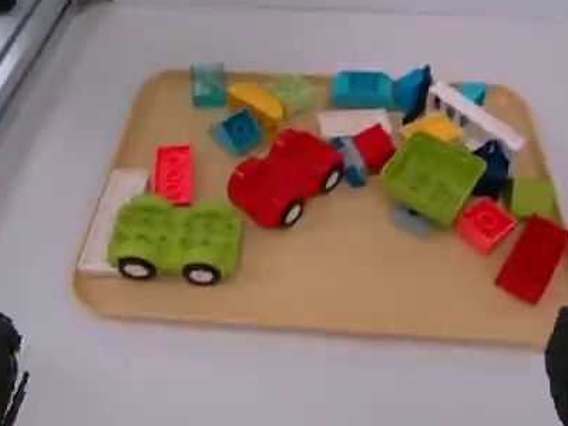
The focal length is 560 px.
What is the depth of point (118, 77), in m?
0.590
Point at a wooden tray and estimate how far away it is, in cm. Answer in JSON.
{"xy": [345, 272], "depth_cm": 42.6}
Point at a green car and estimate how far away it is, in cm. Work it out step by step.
Location: (158, 237)
Edge pixels: (112, 233), (240, 247)
Size in pixels = sqrt((240 - 112)^2 + (247 - 233)^2) = 129 px
Real size ≈ 9.6 cm
Depth = focal length * real size / size in pixels = 560 * 9.6 / 129 = 41.7 cm
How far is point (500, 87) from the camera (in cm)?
56.2
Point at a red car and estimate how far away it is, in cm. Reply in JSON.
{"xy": [269, 187], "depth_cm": 44.7}
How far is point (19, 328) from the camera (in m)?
0.399
